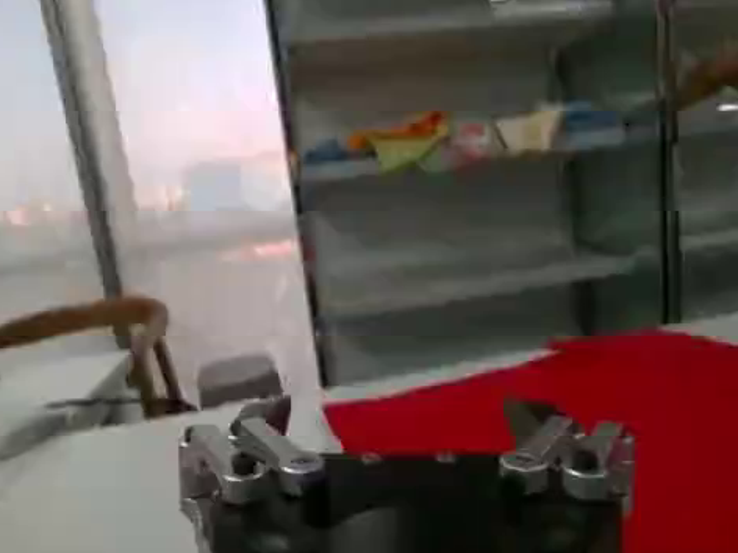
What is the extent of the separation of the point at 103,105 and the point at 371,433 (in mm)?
1694

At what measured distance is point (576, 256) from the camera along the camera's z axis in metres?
1.475

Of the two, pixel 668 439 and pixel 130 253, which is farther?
pixel 130 253

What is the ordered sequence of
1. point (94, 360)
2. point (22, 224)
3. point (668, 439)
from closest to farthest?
point (668, 439)
point (94, 360)
point (22, 224)

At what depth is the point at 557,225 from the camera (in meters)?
1.784

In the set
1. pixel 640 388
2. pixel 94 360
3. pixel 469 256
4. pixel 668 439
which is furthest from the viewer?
pixel 469 256

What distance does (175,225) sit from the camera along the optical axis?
1845 mm

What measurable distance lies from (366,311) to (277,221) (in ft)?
2.276

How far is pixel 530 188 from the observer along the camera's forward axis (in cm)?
175.1

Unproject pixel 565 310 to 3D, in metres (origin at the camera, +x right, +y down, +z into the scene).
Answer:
(0.692, 0.119, 1.818)

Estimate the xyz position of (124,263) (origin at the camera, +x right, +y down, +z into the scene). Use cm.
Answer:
(-88.1, -4.8, 184.9)

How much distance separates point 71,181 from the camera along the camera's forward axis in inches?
69.83

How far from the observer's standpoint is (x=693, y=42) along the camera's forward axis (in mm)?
1302

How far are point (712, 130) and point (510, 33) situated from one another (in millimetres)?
605

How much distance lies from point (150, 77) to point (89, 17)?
25.6 centimetres

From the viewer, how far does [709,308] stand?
1.420 meters

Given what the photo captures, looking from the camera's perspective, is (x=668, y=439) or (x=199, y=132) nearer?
(x=668, y=439)

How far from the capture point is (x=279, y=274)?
6.264 ft

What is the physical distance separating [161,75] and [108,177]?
0.394 metres

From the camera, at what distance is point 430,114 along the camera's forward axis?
1328 mm

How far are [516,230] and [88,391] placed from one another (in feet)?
4.672

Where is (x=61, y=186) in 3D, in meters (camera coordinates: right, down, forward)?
(-1.062, -0.311, 1.771)

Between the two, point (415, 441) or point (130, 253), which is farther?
point (130, 253)
